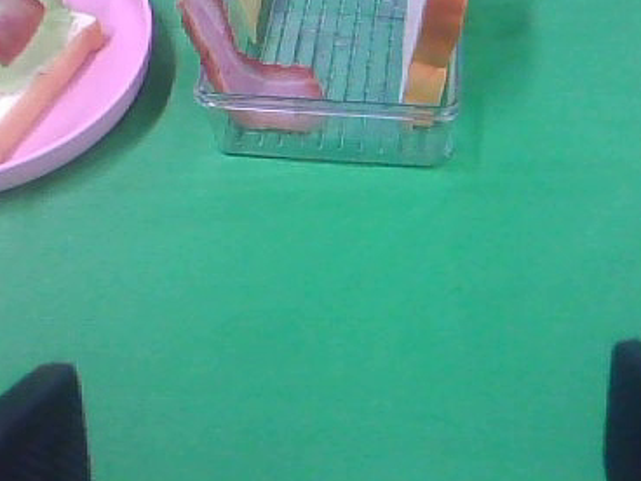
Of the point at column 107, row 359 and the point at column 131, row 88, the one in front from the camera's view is the point at column 107, row 359.
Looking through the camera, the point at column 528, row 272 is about 0.417 m away.
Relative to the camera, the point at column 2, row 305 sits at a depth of 0.413 m.
